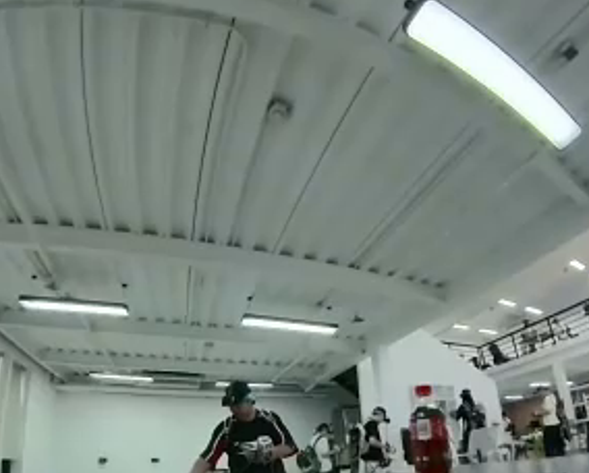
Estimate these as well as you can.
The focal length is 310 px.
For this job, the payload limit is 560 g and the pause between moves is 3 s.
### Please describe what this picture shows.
The picture looks up at the white ceiling of a large indoor space with bright light fixtures, with several people and a bottle of red liquid with a red cap along the bottom.

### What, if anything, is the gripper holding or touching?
No gripper is visible.

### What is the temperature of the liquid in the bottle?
The photo cannot show that.

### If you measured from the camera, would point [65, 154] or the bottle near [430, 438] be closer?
bottle near [430, 438]

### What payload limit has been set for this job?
The payload limit is 560 g.

